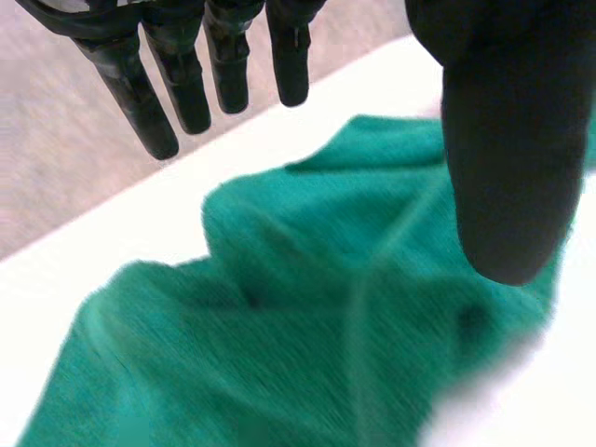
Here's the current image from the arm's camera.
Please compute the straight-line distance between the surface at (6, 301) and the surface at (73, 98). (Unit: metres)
0.353 metres

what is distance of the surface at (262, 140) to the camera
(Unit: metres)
0.656 metres

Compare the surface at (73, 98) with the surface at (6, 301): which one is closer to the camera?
the surface at (6, 301)

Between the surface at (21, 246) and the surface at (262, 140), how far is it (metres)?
0.461 metres

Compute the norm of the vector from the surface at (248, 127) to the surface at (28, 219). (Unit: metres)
0.432 metres

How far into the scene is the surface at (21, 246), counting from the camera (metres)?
0.635 metres

